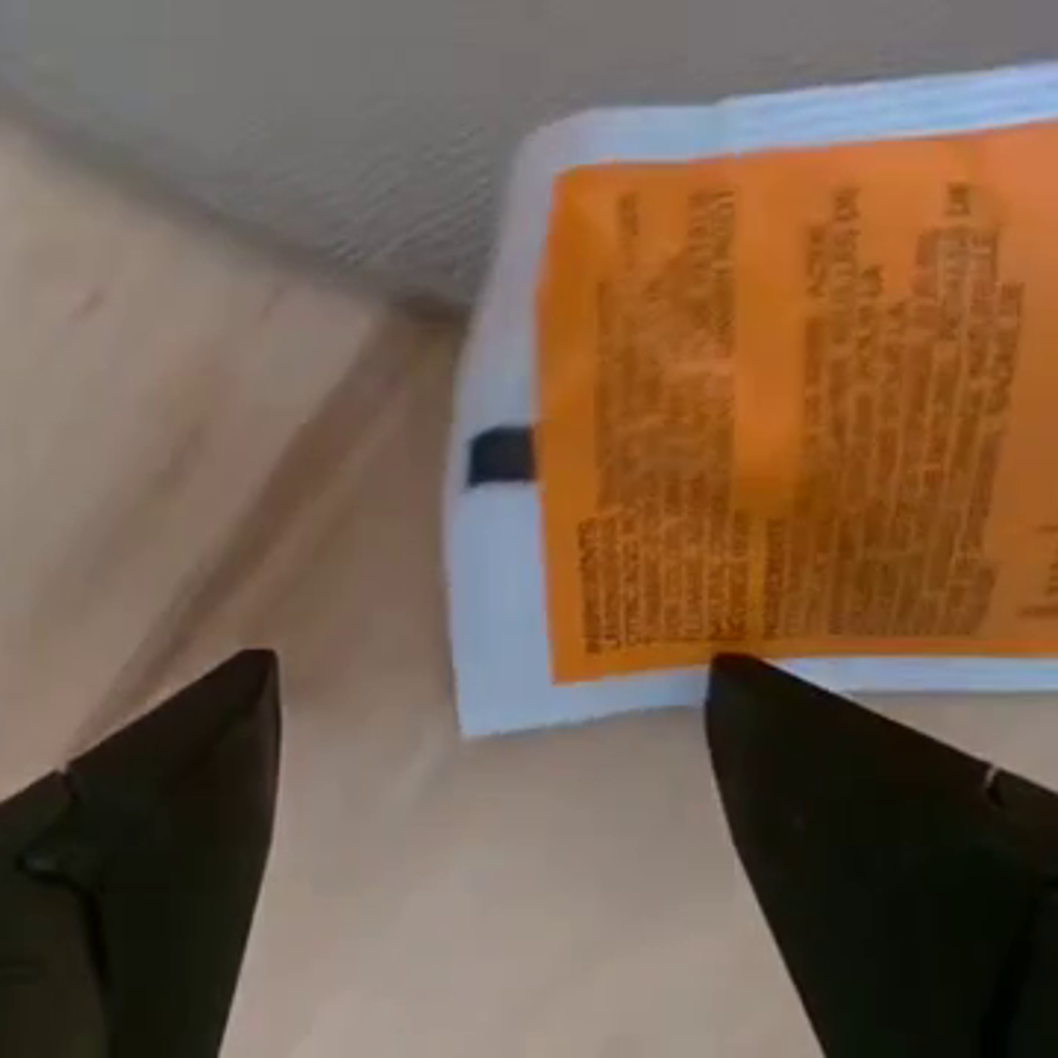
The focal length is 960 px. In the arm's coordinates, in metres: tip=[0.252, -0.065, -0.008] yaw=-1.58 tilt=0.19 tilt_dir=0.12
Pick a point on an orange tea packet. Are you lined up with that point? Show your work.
Orange tea packet: at (877, 380)
Going straight down, the gripper lands at: (499, 694)
Error right in the image ≈ 0.036 m
Error up in the image ≈ 0.036 m
Image right, in the arm's axes = (cos(yaw), sin(yaw)) = (cos(-1.58), sin(-1.58)) = (-0.009, -1.000)
Image up, in the arm's axes = (-sin(yaw), cos(yaw)) = (1.000, -0.009)
Move = error right · image right + error up · image up = 0.036 · (-0.009, -1.000) + 0.036 · (1.000, -0.009) = (0.036, -0.036) m
Goal = tip + move = (0.252, -0.065) + (0.036, -0.036) = (0.288, -0.101) m
Distance to move = √(0.036² + (-0.036)²) = 0.051 m
Lined up (within 0.02 m)? 0.051 ≥ 0.02, so no
